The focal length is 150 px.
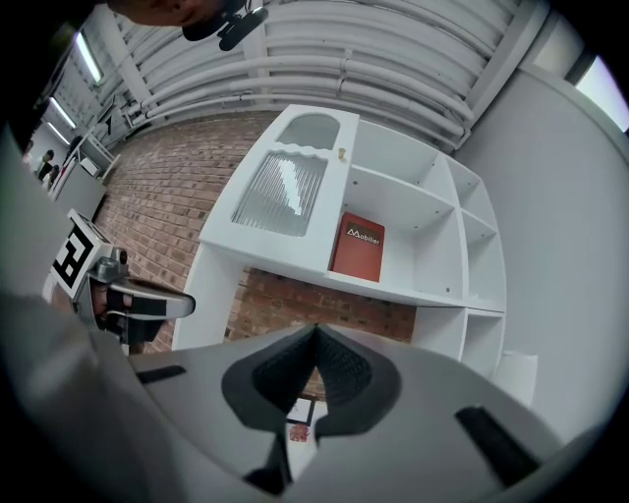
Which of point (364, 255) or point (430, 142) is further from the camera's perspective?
point (430, 142)

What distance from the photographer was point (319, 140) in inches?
16.02

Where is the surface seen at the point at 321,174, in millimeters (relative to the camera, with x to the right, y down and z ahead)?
(12, -202, 361)

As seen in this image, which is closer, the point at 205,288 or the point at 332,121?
the point at 205,288

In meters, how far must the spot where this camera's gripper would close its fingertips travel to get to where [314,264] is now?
0.180

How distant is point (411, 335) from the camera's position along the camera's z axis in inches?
21.64

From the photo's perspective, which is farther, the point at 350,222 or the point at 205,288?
the point at 350,222

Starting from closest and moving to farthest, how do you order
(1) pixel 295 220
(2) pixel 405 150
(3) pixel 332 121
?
(1) pixel 295 220 → (3) pixel 332 121 → (2) pixel 405 150

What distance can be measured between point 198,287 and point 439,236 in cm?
76.6

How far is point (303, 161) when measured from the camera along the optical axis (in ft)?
1.233

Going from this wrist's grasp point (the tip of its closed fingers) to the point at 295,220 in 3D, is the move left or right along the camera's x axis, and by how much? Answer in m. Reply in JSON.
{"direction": "left", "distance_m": 0.041}

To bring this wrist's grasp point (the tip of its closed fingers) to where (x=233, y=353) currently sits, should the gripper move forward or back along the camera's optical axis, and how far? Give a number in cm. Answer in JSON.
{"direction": "back", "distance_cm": 5.2}

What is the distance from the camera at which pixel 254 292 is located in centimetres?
57.4

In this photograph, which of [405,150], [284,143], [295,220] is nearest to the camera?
[295,220]

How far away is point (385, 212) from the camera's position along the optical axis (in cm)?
54.1

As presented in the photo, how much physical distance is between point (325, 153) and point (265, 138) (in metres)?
0.208

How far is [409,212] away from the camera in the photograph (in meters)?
0.499

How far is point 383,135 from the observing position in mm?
509

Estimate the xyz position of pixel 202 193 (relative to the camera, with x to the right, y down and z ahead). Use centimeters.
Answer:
(-66.7, -34.3, 70.7)

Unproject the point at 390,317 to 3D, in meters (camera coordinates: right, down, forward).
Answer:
(0.316, 0.285, 0.571)

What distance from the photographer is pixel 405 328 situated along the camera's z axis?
559mm

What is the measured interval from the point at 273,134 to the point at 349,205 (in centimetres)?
37.5

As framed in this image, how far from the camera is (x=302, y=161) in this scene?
0.376 m

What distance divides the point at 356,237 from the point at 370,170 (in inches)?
8.79

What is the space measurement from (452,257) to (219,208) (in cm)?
67.6

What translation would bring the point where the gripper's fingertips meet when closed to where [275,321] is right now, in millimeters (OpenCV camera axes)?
(-158, 226, 440)

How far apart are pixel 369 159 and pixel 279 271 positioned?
661 mm
